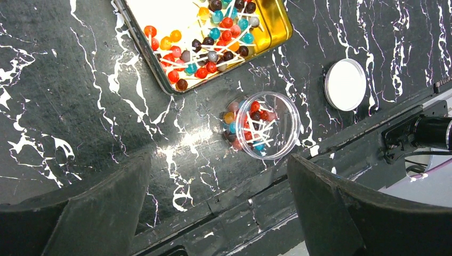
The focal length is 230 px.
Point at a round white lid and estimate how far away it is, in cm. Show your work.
Position in the image: (346, 77)
Edge pixels: (345, 58), (345, 110)
Size in pixels = 110 − 58 = 52 px
Actual size ≈ 8.6 cm
Distance from the camera = focal length × actual size / size in pixels = 230 × 8.6 / 52 = 38.0 cm
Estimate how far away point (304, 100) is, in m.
0.364
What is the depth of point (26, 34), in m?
0.230
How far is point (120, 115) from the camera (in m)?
0.270
